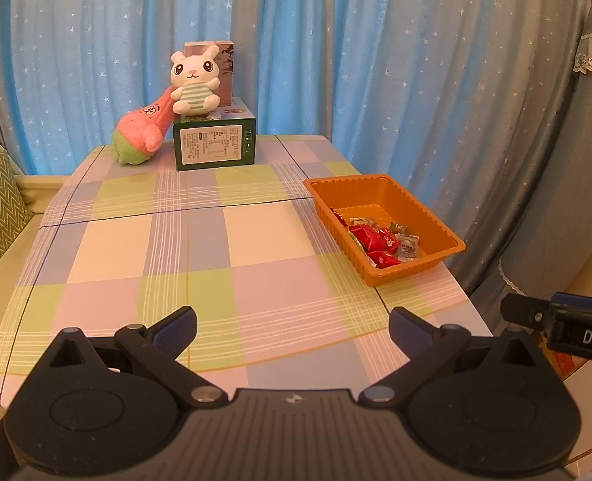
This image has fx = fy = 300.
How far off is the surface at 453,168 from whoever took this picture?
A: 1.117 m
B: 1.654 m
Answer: A
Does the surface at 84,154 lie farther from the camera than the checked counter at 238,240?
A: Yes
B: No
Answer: A
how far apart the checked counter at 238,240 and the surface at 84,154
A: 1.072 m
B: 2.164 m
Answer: A
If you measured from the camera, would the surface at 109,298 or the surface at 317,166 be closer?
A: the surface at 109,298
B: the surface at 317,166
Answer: A
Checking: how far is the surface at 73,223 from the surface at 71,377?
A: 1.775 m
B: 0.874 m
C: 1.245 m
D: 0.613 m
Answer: D
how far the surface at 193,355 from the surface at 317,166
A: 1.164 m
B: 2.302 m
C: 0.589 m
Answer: C
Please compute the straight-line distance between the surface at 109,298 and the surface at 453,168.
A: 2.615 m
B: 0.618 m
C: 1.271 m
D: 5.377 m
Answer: C
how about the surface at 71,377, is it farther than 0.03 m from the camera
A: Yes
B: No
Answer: A
